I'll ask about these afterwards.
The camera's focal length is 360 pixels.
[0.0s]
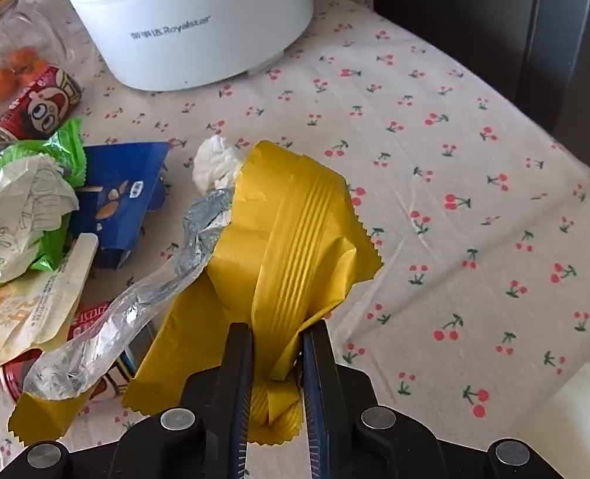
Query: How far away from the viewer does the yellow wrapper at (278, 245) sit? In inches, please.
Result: 4.6 in
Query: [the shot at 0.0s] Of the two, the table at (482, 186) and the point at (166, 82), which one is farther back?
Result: the point at (166, 82)
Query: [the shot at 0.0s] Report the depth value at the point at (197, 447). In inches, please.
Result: 3.0 in
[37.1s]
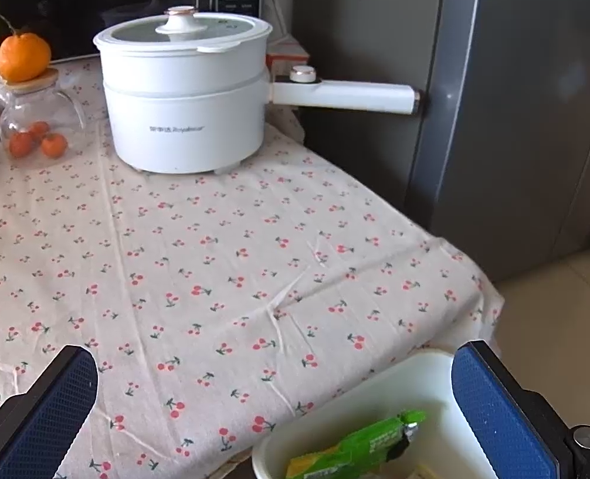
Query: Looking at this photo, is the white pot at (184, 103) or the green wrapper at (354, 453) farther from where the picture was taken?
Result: the white pot
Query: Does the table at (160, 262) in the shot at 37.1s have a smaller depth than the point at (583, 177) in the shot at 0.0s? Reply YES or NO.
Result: NO
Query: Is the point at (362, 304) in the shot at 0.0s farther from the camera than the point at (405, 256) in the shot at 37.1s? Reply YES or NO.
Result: NO
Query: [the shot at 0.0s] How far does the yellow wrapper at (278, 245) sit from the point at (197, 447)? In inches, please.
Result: 2.3 in
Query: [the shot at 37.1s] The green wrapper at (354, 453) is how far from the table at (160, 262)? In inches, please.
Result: 10.5 in
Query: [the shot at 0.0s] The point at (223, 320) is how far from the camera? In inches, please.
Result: 5.0 in
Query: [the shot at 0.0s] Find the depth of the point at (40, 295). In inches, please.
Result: 8.5 in
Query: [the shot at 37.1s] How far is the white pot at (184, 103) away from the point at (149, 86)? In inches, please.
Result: 1.8 in
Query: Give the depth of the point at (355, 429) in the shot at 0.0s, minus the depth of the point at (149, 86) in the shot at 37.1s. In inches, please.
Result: -14.7 in
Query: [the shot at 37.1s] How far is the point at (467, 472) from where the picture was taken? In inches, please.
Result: 15.6 in
